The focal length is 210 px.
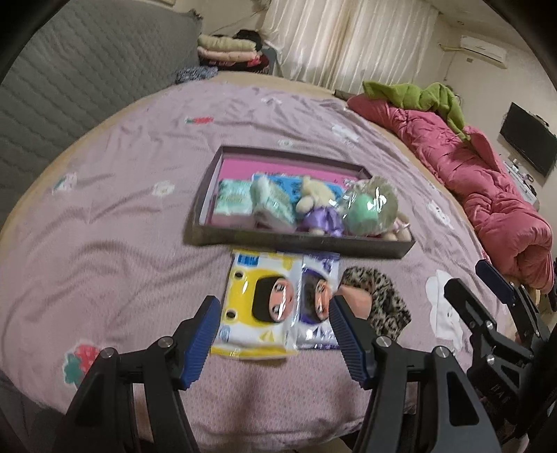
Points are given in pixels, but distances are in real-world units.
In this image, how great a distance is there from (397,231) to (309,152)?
0.276m

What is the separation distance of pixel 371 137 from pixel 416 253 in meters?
0.513

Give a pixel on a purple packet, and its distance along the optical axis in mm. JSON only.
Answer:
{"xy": [316, 303], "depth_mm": 213}

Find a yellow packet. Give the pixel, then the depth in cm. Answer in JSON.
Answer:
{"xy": [258, 307], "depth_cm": 19.2}

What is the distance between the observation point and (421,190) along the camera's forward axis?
482 mm

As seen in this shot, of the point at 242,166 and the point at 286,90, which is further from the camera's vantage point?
the point at 286,90

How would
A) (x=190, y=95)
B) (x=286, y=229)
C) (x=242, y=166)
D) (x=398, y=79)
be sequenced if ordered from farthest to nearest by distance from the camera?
(x=398, y=79)
(x=190, y=95)
(x=242, y=166)
(x=286, y=229)

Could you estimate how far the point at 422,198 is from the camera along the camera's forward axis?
45.5 centimetres

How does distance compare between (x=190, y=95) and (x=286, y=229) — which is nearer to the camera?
(x=286, y=229)

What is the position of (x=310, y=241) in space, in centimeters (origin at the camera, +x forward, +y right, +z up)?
(24.5, 3.9, 0.2)

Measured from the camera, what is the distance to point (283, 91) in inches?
33.23

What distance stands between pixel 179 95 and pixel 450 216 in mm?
974

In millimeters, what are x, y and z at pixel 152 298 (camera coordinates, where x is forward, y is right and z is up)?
(183, -124, -55)

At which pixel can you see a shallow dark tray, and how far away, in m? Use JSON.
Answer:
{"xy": [299, 242], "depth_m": 0.244}

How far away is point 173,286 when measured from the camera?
0.648ft

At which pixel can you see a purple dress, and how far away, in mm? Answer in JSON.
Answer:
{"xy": [319, 209], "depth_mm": 265}

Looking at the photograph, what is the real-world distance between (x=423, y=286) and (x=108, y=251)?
424 mm

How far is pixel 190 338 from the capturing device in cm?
7.6

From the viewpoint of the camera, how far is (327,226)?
256 millimetres

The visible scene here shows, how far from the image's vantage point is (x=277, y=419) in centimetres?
14.0

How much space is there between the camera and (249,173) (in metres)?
0.364
